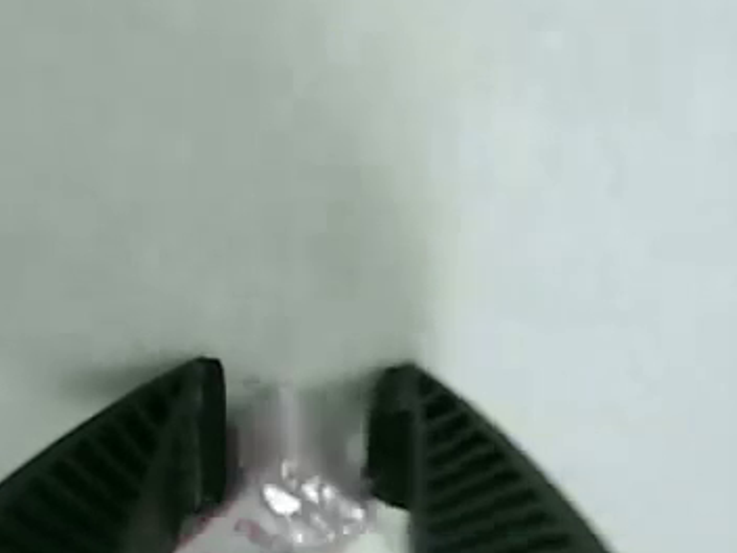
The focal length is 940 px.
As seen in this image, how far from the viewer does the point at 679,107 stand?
0.123 m

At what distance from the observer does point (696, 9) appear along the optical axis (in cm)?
11.8

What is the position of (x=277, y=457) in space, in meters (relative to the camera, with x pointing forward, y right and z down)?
(0.133, -0.013, 0.026)

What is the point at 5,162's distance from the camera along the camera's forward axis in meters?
0.113

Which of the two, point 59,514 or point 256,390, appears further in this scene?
point 256,390

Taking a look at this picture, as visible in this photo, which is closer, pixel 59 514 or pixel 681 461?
pixel 59 514

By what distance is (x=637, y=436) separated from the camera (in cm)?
14.7

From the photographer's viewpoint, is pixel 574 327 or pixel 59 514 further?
pixel 574 327

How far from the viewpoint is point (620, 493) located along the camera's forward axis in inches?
5.97

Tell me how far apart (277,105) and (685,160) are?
0.176ft

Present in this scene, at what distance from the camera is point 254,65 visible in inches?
4.43

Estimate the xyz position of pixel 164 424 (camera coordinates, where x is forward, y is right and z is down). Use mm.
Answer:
(115, -25, 18)

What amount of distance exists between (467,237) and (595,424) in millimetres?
38

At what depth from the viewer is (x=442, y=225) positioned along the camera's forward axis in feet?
0.416

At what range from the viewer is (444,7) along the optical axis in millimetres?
113

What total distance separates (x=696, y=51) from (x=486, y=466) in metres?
0.057

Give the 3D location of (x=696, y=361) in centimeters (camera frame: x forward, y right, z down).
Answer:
(14.2, 4.7, 1.2)

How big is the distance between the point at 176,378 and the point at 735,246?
0.077 meters

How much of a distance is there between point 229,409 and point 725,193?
0.241 feet

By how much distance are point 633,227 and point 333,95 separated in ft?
0.147

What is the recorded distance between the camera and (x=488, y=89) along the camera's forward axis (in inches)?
4.68
